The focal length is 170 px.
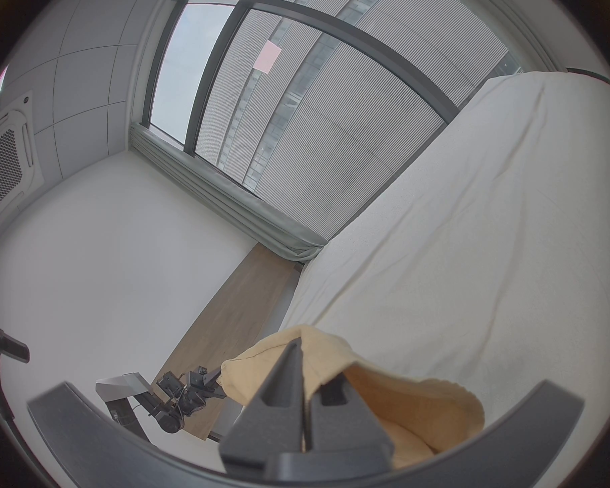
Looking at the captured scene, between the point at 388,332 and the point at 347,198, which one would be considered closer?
the point at 388,332

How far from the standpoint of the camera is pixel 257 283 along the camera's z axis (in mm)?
1276

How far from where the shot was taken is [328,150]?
44.27 inches

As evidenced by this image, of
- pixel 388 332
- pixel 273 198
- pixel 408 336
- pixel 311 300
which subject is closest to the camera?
pixel 408 336

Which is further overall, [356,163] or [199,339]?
[356,163]

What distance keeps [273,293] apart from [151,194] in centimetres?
147.7

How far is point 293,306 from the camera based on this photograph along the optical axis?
3.719 ft

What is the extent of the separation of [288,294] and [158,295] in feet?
3.091

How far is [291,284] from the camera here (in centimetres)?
141.2

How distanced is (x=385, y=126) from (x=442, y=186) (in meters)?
0.703

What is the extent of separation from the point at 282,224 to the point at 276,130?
2.371 ft

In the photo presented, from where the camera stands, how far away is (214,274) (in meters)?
1.193

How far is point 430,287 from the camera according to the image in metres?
0.343

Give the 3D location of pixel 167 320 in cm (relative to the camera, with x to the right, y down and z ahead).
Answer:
(-84.4, 46.5, 83.4)

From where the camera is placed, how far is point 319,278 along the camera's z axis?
105.5 cm

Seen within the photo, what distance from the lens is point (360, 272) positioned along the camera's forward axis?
2.220 ft

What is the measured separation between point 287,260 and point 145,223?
4.154 ft

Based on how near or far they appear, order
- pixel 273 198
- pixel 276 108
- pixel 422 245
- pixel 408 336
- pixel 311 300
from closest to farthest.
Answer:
pixel 408 336
pixel 422 245
pixel 311 300
pixel 276 108
pixel 273 198

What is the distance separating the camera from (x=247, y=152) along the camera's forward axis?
127.8 cm

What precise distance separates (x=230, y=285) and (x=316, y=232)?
2.691 ft

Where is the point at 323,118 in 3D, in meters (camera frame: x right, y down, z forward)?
(0.124, -0.840, 1.010)

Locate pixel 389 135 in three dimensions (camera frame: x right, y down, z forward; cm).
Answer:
(54.7, -70.8, 95.5)

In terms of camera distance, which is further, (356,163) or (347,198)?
(347,198)
